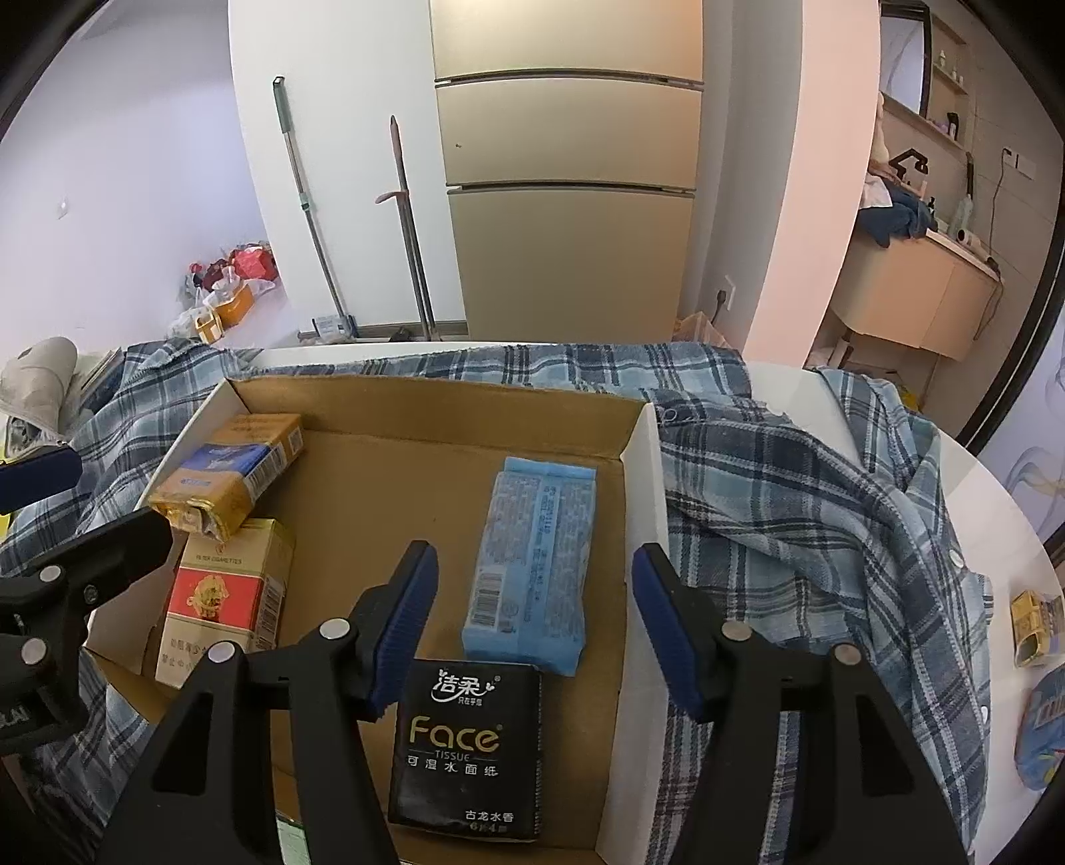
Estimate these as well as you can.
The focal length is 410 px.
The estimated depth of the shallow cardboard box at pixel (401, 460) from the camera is twenty centimetres.
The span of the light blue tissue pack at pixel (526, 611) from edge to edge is four centimetres.
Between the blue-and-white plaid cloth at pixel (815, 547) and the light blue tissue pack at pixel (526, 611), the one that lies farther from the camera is the blue-and-white plaid cloth.
